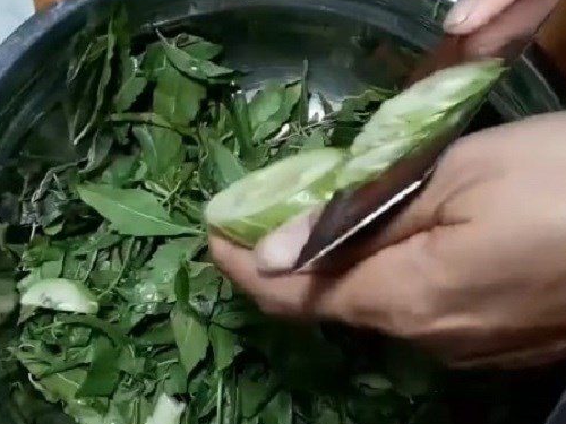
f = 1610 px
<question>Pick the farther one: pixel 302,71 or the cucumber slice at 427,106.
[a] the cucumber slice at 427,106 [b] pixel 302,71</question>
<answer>b</answer>
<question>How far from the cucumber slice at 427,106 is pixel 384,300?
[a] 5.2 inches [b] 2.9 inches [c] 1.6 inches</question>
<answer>b</answer>
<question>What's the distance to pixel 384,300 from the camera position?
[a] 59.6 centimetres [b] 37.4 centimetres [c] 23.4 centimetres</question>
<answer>a</answer>
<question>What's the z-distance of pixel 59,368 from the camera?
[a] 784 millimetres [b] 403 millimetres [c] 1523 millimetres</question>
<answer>a</answer>
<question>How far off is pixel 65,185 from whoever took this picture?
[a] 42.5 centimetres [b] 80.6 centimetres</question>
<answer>b</answer>
